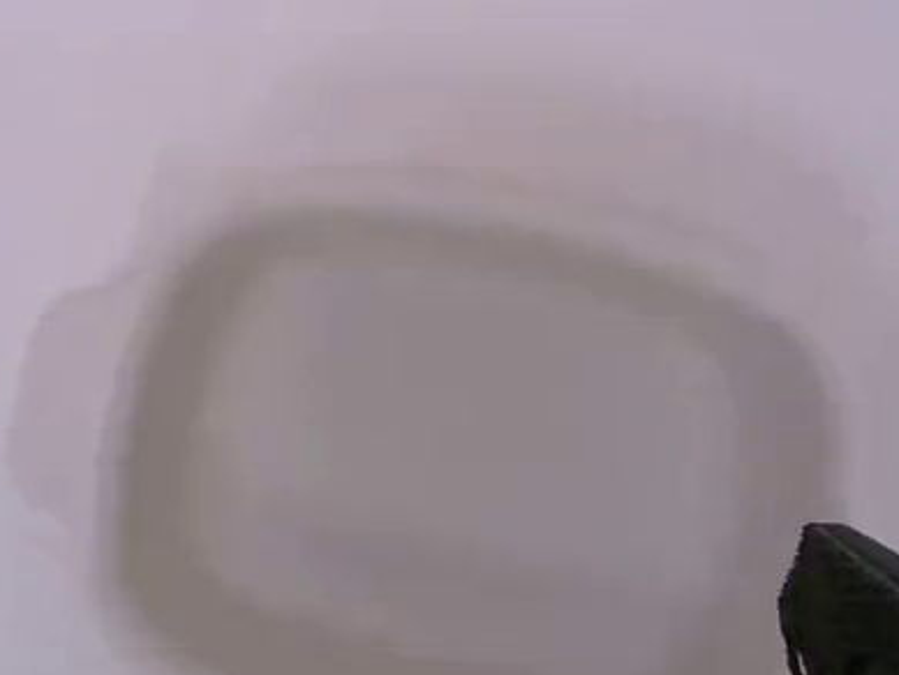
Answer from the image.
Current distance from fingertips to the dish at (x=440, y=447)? 17.8 cm
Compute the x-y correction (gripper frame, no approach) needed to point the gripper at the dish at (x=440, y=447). 1.9 cm to the right, 9.8 cm down
